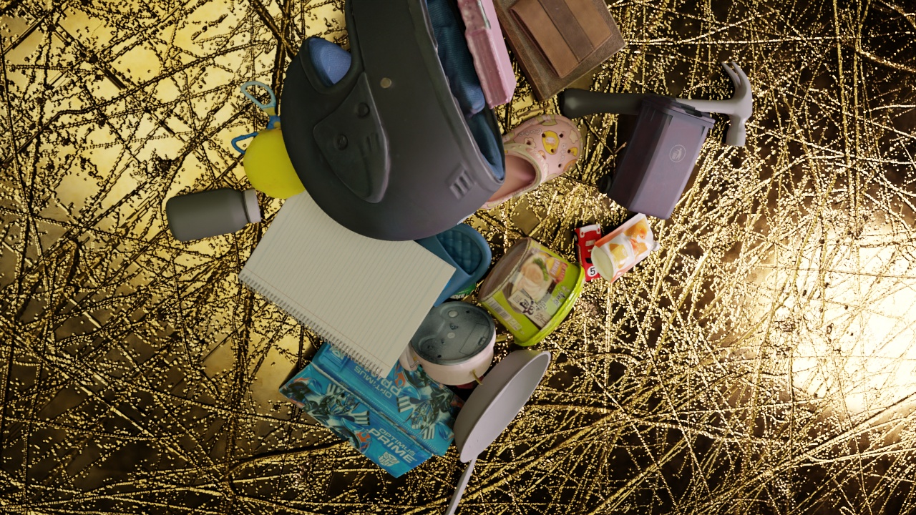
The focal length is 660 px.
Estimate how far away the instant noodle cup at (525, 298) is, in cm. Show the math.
Edge pixels: (579, 265), (514, 341)
Actual span across the view ~ 14.3 cm
Apparent span = sqrt((579 - 514)**2 + (341 - 265)**2) = 100 px
Distance = focal length * actual span / apparent span = 660 * 14.3 / 100 = 94.4 cm
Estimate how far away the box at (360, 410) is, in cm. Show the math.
Edge pixels: (314, 355), (446, 451)
Actual span across the view ~ 23.7 cm
Apparent span = sqrt((446 - 314)**2 + (451 - 355)**2) = 163 px
Distance = focal length * actual span / apparent span = 660 * 23.7 / 163 = 96.0 cm
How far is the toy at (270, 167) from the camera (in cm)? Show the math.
Edge pixels: (258, 132), (285, 199)
Actual span across the view ~ 9.4 cm
Apparent span = sqrt((285 - 258)**2 + (199 - 132)**2) = 72 px
Distance = focal length * actual span / apparent span = 660 * 9.4 / 72 = 86.2 cm
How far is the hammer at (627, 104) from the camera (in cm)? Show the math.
Edge pixels: (560, 95), (745, 128)
Actual span across the view ~ 28.2 cm
Apparent span = sqrt((745 - 560)**2 + (128 - 95)**2) = 188 px
Distance = focal length * actual span / apparent span = 660 * 28.2 / 188 = 99.0 cm
